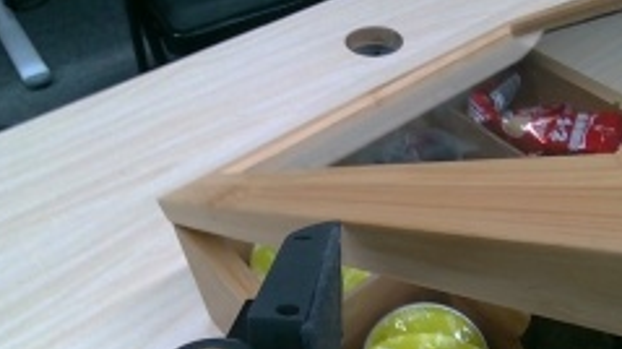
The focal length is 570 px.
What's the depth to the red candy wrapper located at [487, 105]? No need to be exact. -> 31 cm
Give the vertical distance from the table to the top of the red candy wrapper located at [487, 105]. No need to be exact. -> 7 cm
